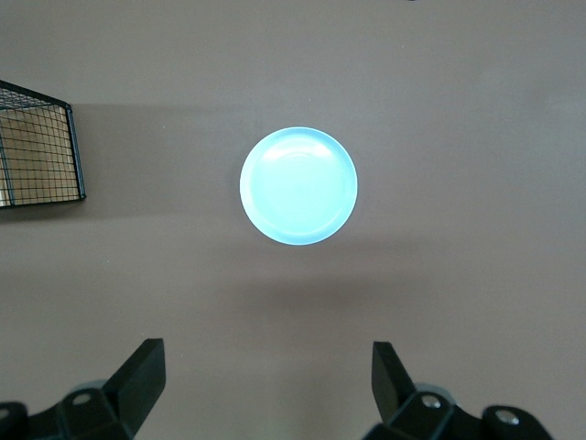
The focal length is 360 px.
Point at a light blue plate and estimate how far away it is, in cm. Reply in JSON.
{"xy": [298, 178], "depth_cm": 56.0}
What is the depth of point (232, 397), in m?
0.62
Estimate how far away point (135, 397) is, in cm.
12.2
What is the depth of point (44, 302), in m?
0.61
